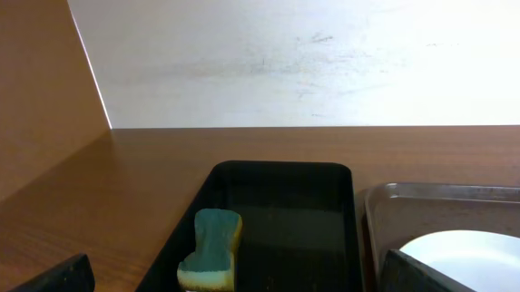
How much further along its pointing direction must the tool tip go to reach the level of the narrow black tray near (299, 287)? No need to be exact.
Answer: Approx. 13 centimeters.
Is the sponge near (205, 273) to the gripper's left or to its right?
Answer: It's left for the sponge near (205, 273).
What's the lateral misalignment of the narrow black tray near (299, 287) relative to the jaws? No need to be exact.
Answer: 6 centimeters right or so.
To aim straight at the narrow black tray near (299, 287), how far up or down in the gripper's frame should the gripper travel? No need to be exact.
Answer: Should be 16 centimeters down.
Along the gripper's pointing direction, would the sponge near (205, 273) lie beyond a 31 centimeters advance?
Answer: No.
